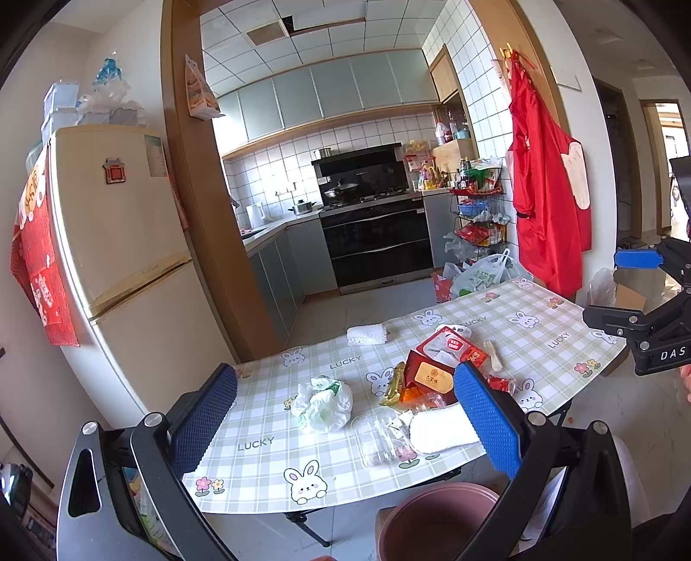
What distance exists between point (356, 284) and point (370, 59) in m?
2.289

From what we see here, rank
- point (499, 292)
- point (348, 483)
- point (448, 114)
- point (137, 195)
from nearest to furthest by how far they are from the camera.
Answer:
point (348, 483)
point (137, 195)
point (499, 292)
point (448, 114)

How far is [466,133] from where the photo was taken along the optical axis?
171.8 cm

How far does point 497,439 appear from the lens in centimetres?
7.0

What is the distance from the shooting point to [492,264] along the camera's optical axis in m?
1.485

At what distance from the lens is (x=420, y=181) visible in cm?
240.5

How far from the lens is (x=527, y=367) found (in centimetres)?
51.2

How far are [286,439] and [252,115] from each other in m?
2.712

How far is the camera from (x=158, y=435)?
2.37 inches

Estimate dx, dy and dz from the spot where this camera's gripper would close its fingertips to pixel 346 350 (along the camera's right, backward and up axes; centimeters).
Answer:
(0.8, -67.5, -16.2)

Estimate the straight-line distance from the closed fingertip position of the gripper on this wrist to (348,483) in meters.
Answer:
0.410

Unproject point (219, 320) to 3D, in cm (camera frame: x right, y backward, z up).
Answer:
(-50.1, -98.0, -13.6)

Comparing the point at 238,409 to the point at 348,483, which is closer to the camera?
the point at 348,483

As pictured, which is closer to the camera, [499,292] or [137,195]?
[137,195]

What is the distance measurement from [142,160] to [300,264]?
6.117 feet

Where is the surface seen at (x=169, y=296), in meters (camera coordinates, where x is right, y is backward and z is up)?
(-0.545, -0.701, -0.030)

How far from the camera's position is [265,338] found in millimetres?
1232

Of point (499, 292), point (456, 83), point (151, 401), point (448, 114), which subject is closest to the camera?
point (151, 401)

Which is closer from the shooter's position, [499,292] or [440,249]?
[499,292]

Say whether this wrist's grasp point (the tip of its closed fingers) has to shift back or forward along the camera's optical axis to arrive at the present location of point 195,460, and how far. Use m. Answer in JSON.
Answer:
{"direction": "back", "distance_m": 0.061}

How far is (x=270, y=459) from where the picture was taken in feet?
1.531

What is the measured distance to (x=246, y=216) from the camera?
276.6 cm

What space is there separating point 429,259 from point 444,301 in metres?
0.644

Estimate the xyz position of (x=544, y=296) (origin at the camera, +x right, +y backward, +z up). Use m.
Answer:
(0.722, -0.757, -0.035)

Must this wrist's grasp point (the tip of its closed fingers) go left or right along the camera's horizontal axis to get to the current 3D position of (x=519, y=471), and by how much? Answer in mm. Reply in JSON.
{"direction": "right", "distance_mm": 46}

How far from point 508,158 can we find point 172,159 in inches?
59.00

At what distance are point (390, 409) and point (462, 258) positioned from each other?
1626 mm
